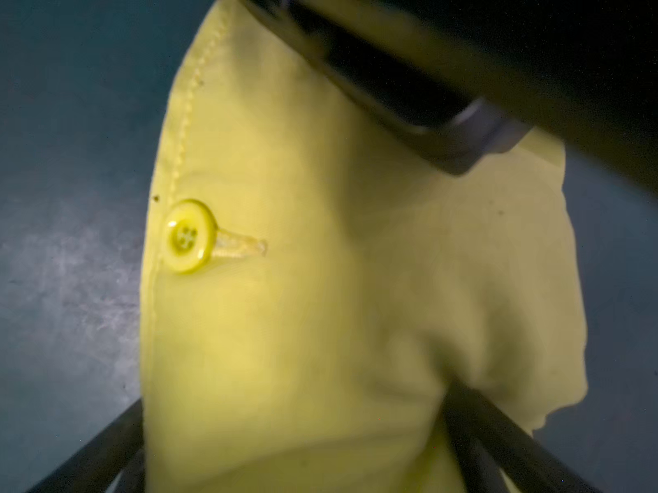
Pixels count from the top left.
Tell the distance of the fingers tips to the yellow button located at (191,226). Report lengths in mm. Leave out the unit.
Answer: 66
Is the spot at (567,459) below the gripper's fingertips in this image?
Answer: yes
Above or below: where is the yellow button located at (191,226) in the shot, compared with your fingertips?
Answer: above
